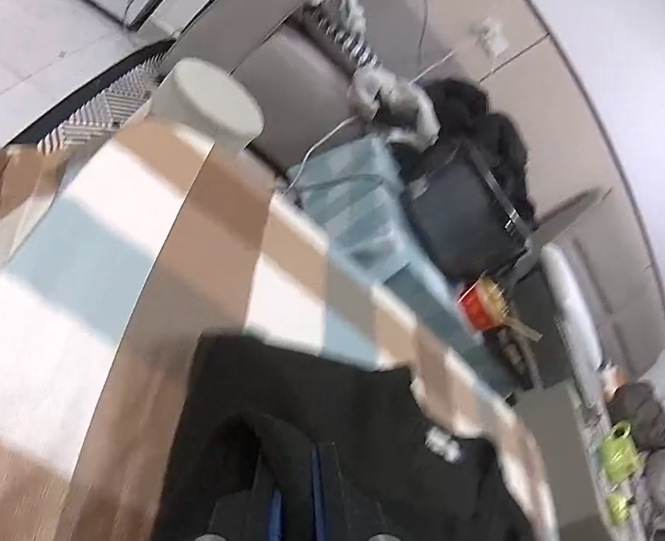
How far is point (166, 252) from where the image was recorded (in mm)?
238

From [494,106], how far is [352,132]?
1012 mm

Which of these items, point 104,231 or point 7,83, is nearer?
point 104,231

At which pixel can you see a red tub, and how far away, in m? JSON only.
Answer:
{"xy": [485, 306], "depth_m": 0.952}

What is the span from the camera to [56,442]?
135mm

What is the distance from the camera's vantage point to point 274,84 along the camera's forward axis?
49.32 inches

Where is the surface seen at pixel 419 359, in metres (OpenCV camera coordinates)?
(0.081, 0.081, 0.419)

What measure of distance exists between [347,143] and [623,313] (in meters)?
2.549

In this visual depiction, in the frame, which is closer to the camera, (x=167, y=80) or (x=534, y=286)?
(x=167, y=80)

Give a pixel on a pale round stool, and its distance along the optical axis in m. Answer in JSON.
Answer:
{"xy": [209, 105], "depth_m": 1.016}

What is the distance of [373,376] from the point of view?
0.974 ft

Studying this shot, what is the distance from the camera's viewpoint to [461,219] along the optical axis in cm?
93.8

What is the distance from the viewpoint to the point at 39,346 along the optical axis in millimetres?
150

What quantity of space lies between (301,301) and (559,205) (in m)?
2.454

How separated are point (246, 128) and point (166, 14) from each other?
24.34 inches

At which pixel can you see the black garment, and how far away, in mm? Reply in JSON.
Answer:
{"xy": [384, 458], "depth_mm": 259}

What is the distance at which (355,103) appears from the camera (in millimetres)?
1290

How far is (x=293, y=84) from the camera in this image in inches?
49.41

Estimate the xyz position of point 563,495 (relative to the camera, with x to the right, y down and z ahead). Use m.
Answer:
(0.456, 0.410, 0.736)
